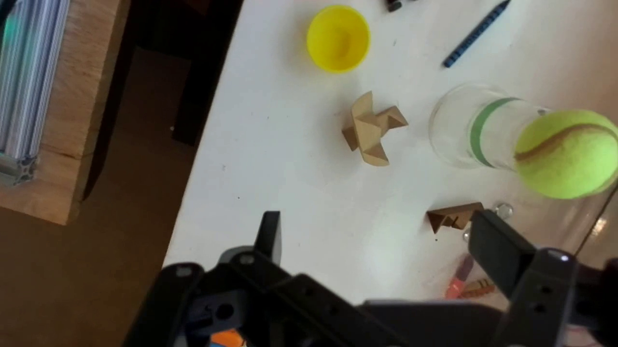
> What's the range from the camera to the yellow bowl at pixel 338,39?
34.9 centimetres
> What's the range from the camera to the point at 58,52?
42.2 centimetres
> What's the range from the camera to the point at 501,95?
32.6 centimetres
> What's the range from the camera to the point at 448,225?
40.3 centimetres
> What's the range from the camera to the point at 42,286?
138.8 centimetres
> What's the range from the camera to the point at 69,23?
41.5 centimetres
